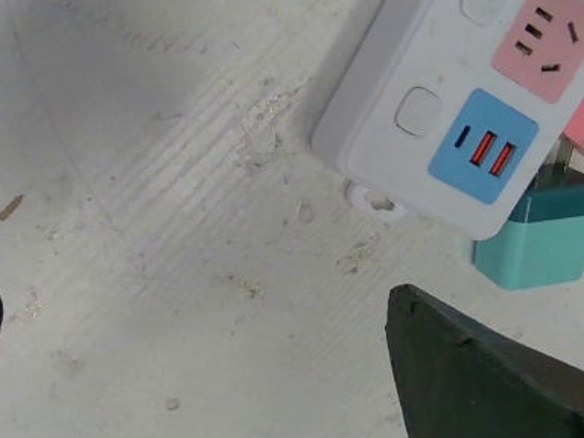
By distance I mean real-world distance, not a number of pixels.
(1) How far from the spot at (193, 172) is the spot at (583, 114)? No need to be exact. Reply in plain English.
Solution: Approximately 0.15 metres.
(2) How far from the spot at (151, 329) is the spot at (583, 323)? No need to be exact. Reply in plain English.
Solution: Approximately 0.21 metres.
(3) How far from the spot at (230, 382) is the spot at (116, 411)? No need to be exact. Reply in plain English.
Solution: Approximately 0.05 metres.
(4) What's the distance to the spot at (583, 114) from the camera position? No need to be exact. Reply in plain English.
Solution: It's 0.27 metres away.
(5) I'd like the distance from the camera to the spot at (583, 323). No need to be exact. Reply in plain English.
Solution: Somewhere near 0.34 metres.
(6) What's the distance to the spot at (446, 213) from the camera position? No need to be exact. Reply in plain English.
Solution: The depth is 0.25 metres.
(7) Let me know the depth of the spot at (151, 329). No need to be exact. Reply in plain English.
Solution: The spot at (151, 329) sits about 0.26 metres away.
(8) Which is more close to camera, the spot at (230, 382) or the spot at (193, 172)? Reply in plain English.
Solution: The spot at (193, 172) is closest.
